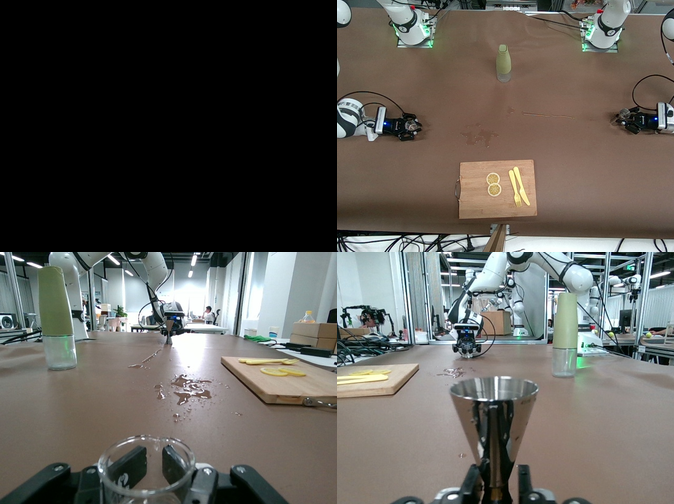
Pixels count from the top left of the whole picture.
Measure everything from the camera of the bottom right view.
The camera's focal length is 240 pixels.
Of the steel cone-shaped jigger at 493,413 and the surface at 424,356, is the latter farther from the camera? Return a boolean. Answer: True
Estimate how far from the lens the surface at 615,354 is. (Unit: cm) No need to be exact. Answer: 122 cm.
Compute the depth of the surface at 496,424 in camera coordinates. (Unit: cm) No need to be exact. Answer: 11 cm.
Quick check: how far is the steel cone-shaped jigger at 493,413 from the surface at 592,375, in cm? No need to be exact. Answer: 65 cm.
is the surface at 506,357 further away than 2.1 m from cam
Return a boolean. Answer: False
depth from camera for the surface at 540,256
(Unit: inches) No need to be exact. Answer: 42 in.
